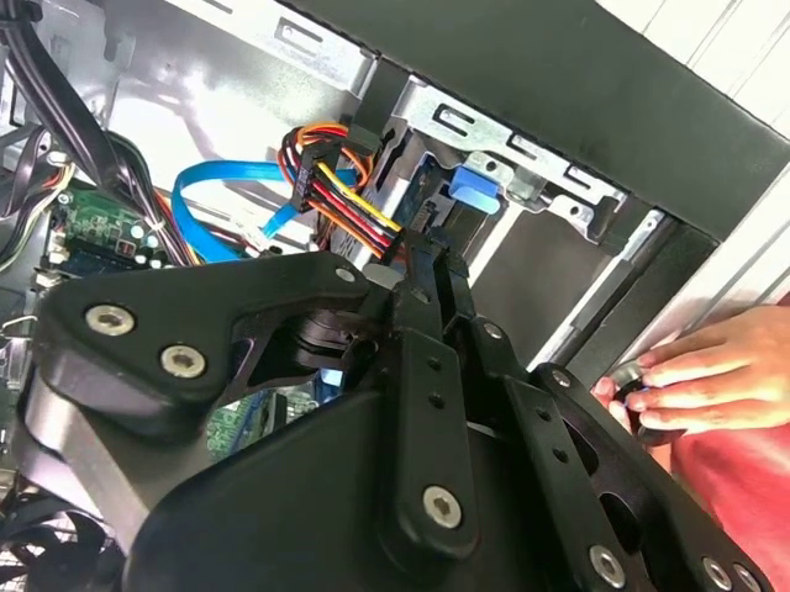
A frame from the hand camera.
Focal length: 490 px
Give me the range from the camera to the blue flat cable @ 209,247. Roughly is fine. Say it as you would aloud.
Six inches.

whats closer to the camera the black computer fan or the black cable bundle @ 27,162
The black cable bundle.

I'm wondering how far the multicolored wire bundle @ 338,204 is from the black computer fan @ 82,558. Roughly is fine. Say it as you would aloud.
Thirteen inches.

